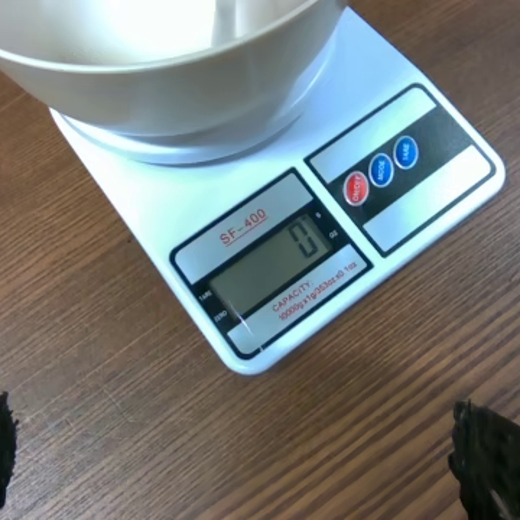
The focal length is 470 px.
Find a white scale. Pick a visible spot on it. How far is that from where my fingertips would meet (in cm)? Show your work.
Where the fingertips would meet: at (239, 427), depth ≈ 9.5 cm
White scale: at (276, 228), depth ≈ 20.1 cm
Ahead = object depth − fingertip depth = 20.1 − 9.5 = 10.6 cm
Right of the fingertips ≈ 1.5 cm
Down from the fingertips ≈ -4.7 cm
Straight-line distance = √(ahead² + right² + down²) = √(10.6² + 1.5² + (-4.7)²) = 11.7 cm
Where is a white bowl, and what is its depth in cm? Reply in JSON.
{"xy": [179, 94], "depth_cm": 14.4}
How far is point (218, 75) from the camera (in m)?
0.14
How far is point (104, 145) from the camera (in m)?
0.21
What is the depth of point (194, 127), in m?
0.17
